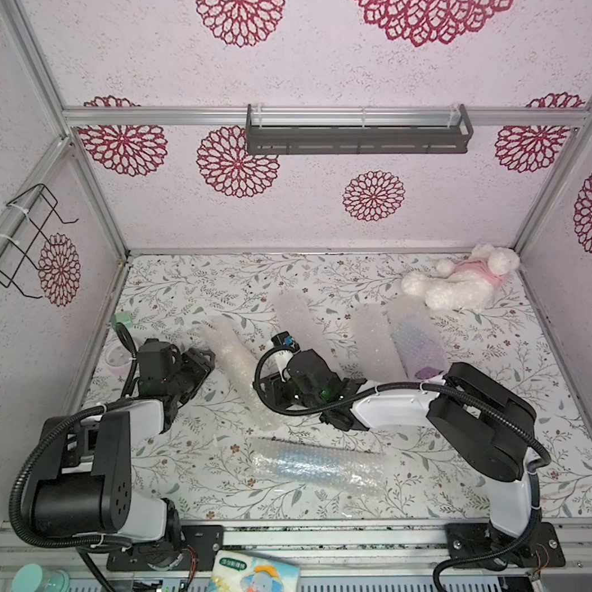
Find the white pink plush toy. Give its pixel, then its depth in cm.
(461, 286), 101.0 cm
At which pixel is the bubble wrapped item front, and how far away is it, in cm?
(365, 470), 80.3 cm
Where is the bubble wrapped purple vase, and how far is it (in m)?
(419, 343), 0.930 m
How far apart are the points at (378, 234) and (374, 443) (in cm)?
62.3
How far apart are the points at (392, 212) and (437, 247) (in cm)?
19.6
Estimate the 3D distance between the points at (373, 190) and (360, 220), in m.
0.105
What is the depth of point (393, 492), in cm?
81.8
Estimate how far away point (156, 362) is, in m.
0.733
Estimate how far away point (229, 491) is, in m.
0.822
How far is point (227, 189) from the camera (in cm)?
112.2
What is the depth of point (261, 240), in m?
1.257
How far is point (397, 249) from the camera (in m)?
1.284
